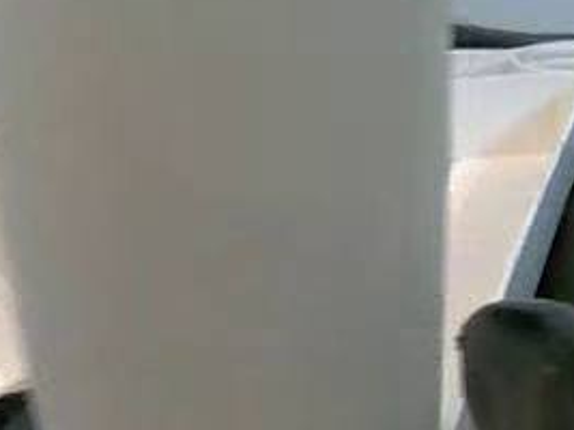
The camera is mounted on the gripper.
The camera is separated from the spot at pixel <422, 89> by 64 millimeters.
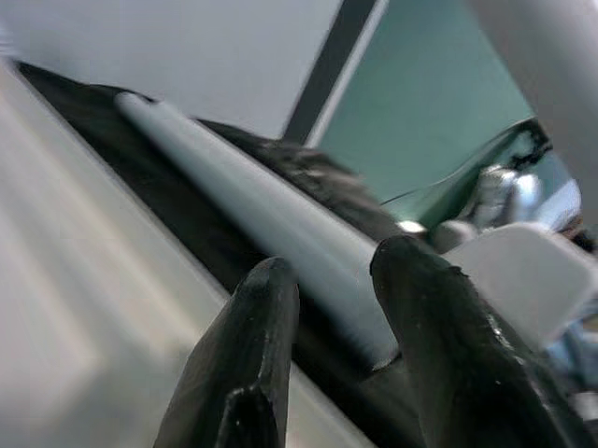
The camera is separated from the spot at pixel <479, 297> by 70 millimeters.
